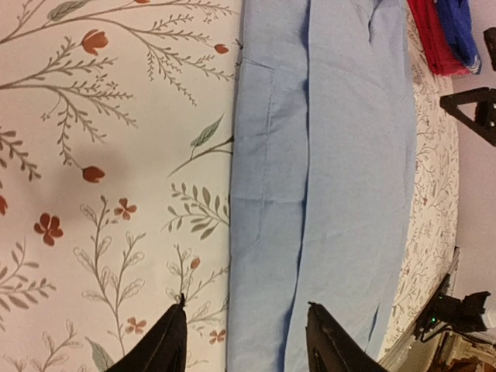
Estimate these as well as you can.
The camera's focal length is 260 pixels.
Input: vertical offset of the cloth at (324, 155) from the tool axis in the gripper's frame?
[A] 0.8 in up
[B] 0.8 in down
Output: A
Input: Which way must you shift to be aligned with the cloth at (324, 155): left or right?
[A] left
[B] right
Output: B
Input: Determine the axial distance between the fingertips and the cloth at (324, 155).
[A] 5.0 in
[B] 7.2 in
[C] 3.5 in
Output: A
